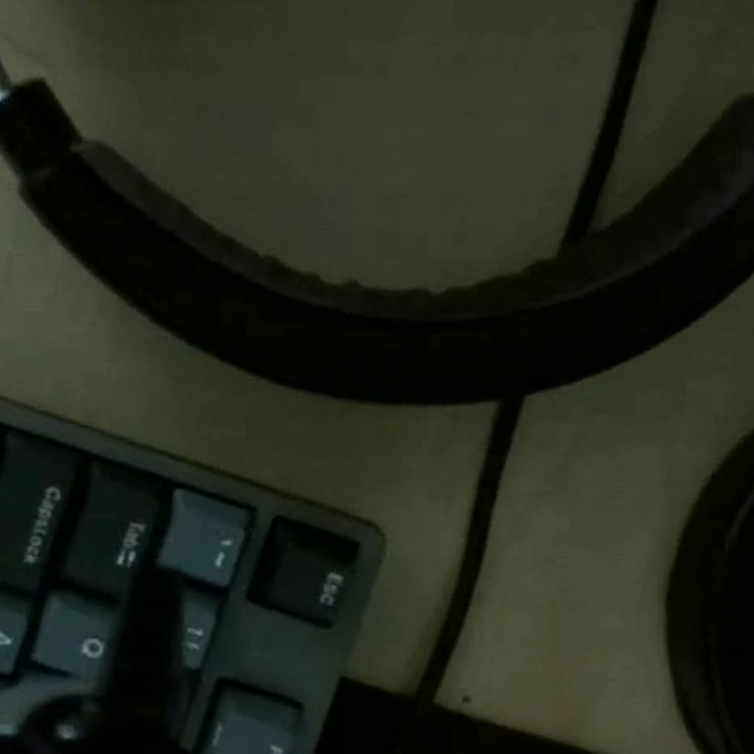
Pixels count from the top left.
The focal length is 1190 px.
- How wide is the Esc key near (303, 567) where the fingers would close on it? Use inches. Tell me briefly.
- The Esc key near (303, 567) is roughly 0.8 inches across.
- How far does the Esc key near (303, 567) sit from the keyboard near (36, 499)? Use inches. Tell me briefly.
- As the crow flies, the keyboard near (36, 499) to the Esc key near (303, 567) is 2.3 inches.
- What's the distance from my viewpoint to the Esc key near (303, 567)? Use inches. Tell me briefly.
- The camera is separated from the Esc key near (303, 567) by 10.3 inches.
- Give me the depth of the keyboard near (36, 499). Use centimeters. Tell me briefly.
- From the viewpoint of this photo, the keyboard near (36, 499) is 25.2 centimeters away.
